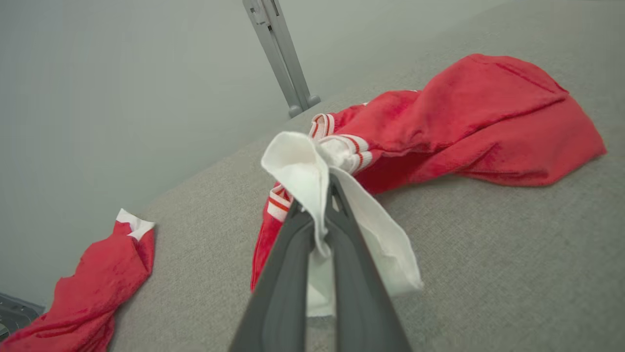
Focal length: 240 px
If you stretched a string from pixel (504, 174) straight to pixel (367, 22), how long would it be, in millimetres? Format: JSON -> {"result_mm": 631}
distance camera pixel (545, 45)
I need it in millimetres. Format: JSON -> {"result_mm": 330}
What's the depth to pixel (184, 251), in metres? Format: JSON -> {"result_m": 0.267}
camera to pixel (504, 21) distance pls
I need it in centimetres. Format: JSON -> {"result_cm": 42.9}
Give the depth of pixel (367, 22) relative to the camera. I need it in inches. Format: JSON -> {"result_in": 26.3}
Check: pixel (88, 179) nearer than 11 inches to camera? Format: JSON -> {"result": false}
